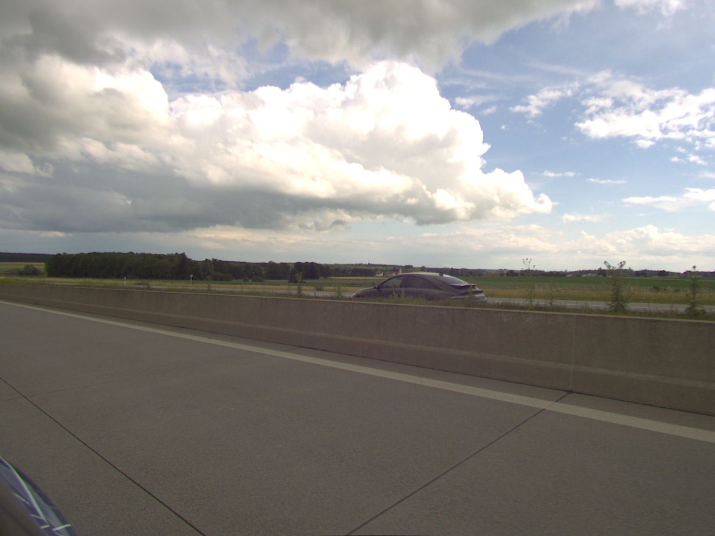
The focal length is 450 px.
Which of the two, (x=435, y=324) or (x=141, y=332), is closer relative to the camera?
(x=435, y=324)

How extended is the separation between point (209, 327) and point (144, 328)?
90.6 inches

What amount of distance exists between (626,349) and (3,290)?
115ft

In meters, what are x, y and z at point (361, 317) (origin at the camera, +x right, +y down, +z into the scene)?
(0.08, 0.84, 7.76)

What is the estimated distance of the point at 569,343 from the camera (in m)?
5.25

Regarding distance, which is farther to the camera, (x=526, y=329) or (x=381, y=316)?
(x=381, y=316)

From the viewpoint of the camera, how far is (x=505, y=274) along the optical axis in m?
11.9

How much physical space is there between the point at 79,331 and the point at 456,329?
10.4 meters

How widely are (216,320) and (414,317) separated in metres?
5.96

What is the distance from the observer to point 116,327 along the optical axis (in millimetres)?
12747

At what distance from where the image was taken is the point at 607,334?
198 inches

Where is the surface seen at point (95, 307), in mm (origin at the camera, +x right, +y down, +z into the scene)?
(-9684, 1415, 17065)

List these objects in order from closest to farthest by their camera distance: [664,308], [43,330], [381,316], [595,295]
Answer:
[664,308]
[381,316]
[595,295]
[43,330]

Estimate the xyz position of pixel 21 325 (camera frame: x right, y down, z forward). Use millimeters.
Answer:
(-10064, 1665, 13899)

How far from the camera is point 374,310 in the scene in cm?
756

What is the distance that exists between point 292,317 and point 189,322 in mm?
4159

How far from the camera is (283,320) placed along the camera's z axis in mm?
9249

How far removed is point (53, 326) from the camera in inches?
523

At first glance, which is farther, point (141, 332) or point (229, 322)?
point (141, 332)

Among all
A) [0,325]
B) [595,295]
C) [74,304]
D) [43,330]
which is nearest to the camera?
[595,295]

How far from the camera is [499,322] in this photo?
19.6 feet

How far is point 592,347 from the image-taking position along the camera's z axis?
5.09 m

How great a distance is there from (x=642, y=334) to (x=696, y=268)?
1.00 m
